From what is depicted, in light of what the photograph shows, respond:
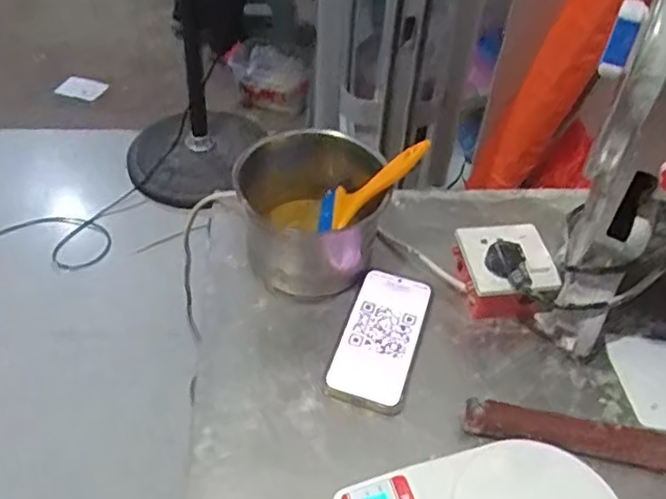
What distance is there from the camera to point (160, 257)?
1763 millimetres

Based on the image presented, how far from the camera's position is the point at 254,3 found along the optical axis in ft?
8.172

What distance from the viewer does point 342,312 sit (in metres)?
0.672

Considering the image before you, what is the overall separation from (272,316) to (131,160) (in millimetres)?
1424

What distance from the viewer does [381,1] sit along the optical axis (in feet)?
3.107

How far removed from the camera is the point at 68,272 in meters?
1.734

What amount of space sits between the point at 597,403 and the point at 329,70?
63.8 cm

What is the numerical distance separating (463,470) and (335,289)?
23.5 centimetres

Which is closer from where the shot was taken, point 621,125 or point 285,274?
point 621,125

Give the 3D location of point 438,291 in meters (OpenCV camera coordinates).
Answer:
(0.112, 0.045, 0.702)

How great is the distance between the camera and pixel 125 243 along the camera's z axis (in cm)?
177.5

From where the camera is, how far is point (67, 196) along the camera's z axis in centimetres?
188.4

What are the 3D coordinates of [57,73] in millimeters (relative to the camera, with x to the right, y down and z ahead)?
(-999, -636, 2406)

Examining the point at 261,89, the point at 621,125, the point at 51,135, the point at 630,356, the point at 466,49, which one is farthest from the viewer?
the point at 261,89

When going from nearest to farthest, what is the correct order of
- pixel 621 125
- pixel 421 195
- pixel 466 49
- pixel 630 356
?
pixel 621 125 < pixel 630 356 < pixel 421 195 < pixel 466 49

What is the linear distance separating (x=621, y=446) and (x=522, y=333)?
5.73 inches

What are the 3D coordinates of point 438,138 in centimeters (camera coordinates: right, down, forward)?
(17.2, -17.9, 107.7)

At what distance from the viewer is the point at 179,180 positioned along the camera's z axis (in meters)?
1.960

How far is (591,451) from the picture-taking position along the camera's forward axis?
1.882ft

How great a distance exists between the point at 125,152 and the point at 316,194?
1.375 metres

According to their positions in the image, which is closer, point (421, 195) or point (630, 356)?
point (630, 356)

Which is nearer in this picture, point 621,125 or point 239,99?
point 621,125

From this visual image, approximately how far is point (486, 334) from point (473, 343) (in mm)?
18
